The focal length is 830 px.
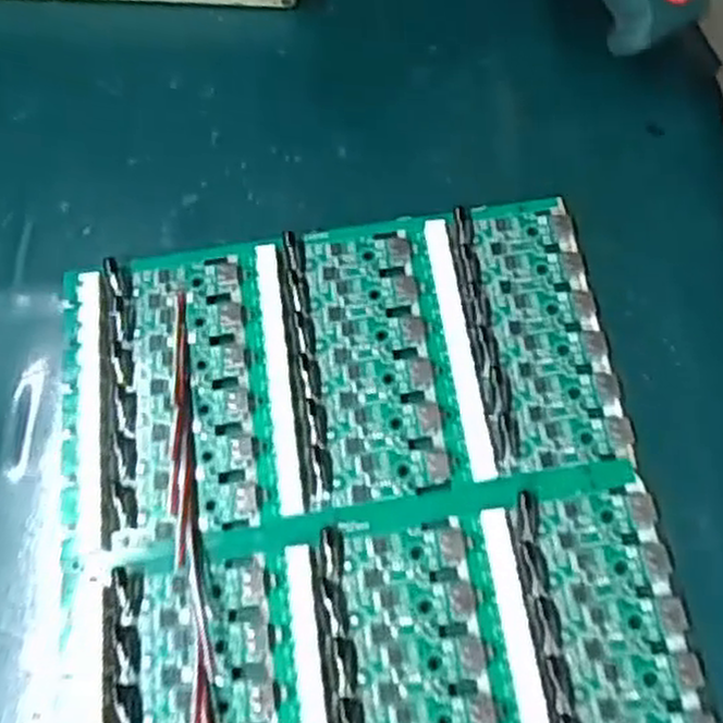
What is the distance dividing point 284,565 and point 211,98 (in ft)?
0.609

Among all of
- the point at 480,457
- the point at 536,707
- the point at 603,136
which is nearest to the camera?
the point at 536,707

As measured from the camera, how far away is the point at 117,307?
304 mm

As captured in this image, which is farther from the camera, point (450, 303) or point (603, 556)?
point (450, 303)

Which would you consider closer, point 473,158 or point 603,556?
point 603,556

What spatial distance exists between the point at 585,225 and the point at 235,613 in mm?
183

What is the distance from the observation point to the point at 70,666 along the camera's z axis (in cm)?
27.4

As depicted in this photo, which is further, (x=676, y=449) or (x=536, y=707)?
(x=676, y=449)

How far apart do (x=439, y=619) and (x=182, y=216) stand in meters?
0.172

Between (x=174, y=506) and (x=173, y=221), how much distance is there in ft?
0.350

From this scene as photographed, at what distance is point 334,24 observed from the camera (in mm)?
344

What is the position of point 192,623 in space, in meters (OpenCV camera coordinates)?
(-0.051, 0.079, 0.275)

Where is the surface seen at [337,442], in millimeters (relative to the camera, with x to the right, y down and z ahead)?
(-8, 26, 287)

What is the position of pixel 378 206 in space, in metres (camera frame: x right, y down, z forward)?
(0.007, -0.060, 0.315)

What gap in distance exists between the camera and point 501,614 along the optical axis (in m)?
0.266

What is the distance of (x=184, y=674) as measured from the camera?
0.270m

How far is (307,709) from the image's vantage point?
0.261 metres

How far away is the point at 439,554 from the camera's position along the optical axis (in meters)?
0.274

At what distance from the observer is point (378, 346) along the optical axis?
0.974 ft

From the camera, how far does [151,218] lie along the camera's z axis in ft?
1.052

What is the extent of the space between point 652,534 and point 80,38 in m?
0.301

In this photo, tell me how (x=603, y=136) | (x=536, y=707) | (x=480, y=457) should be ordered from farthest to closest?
(x=603, y=136) → (x=480, y=457) → (x=536, y=707)

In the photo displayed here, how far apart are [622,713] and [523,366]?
11.0 cm
